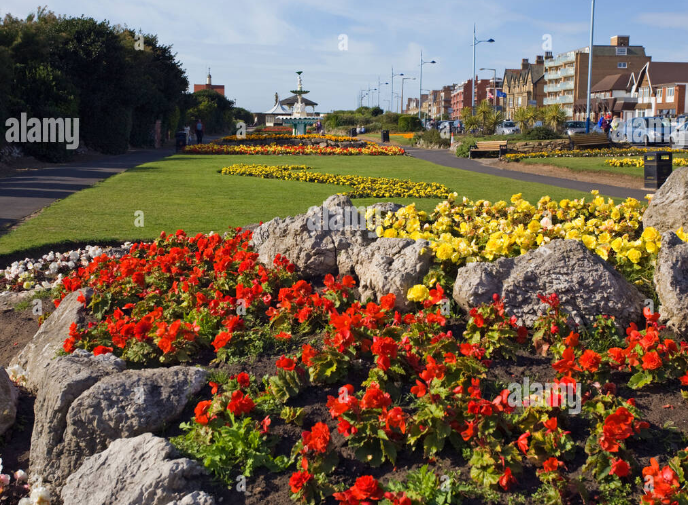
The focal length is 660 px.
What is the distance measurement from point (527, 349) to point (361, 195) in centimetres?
983

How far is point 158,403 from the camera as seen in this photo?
3736mm

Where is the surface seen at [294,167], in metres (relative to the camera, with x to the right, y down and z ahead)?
(-1.79, -3.04, 23.74)

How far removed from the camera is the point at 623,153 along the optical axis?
98.8ft

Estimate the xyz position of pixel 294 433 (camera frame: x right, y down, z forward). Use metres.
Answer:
(-0.27, 0.97, 3.56)

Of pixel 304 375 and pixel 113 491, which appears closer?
pixel 113 491

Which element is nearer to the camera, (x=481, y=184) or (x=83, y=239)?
(x=83, y=239)

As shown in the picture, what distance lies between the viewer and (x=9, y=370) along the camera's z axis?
492 cm

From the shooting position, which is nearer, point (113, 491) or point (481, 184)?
point (113, 491)

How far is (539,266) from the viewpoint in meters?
4.52

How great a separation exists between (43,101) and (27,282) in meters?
21.9

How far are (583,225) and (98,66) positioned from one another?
29721 mm

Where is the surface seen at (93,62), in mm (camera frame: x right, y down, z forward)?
(-11762, -8954, 31076)

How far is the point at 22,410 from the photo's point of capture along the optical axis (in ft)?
14.5

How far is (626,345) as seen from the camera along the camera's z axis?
4189 millimetres

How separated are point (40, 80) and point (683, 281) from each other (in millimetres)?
26681

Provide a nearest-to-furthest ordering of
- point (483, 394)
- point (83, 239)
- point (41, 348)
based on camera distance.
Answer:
point (483, 394)
point (41, 348)
point (83, 239)

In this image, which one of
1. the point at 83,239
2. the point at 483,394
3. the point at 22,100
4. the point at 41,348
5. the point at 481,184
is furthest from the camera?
the point at 22,100

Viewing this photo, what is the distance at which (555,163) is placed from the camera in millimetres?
24712

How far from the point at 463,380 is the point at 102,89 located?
31462 mm

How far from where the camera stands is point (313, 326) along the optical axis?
4.68 metres

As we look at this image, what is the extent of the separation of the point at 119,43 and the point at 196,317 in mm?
30858

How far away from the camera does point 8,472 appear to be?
3.82m
